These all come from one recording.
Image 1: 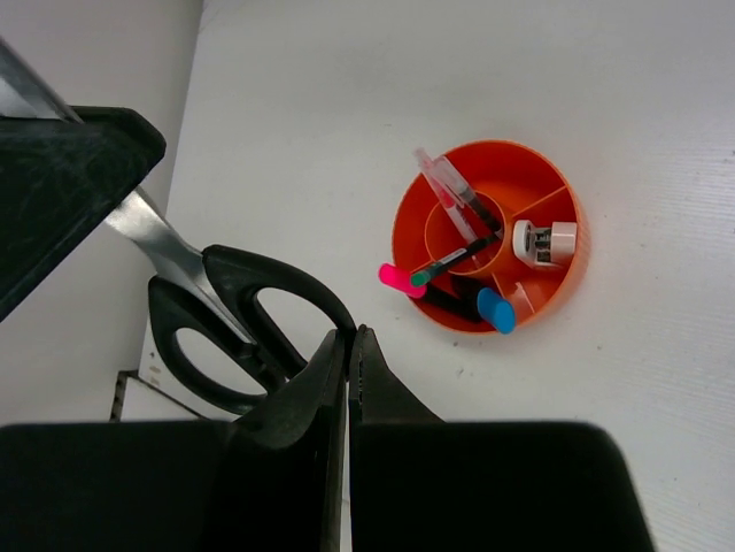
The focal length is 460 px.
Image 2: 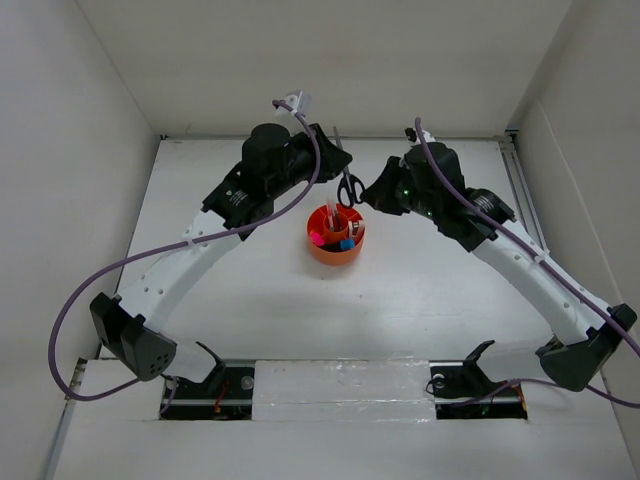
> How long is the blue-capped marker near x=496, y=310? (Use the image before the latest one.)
3.5 cm.
